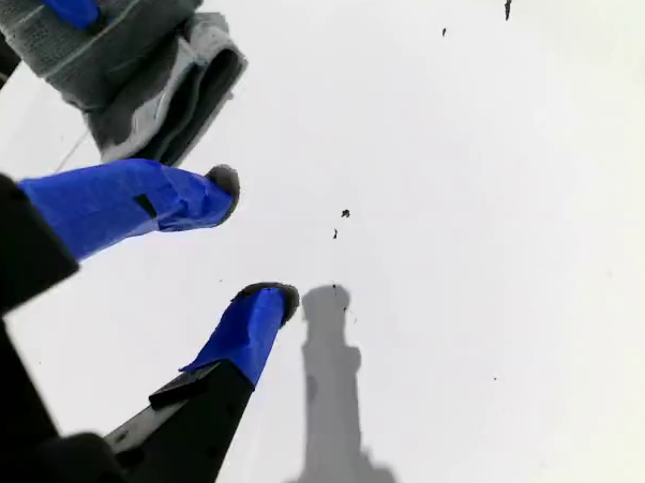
If you measured straight from point column 189, row 338 to point column 319, row 157 with a ruler, what would you get?

roughly 9.3 centimeters

Check whether the distance from the camera to point column 402, row 419 exceeds 9.6 centimeters. (Y/N)

Y

distance from camera to point column 101, row 289?

roughly 26.3 centimeters

